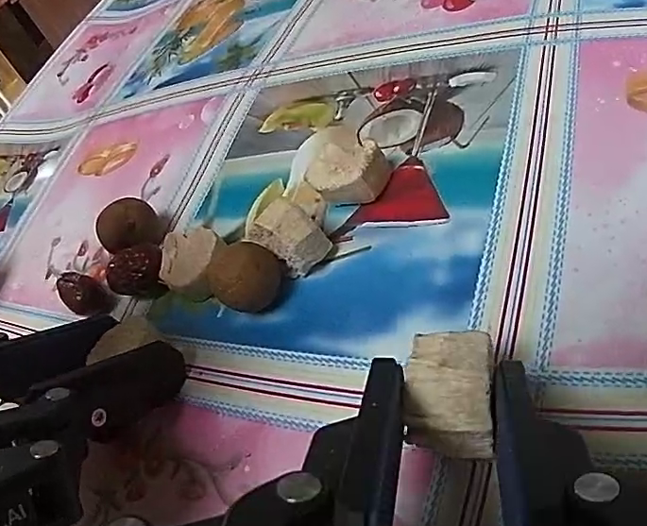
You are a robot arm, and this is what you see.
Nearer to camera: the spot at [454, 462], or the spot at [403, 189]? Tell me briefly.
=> The spot at [454, 462] is closer to the camera.
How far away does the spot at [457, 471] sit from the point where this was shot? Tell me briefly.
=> It's about 12.5 cm away.
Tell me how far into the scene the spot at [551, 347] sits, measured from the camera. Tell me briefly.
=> 13.1 cm or so.
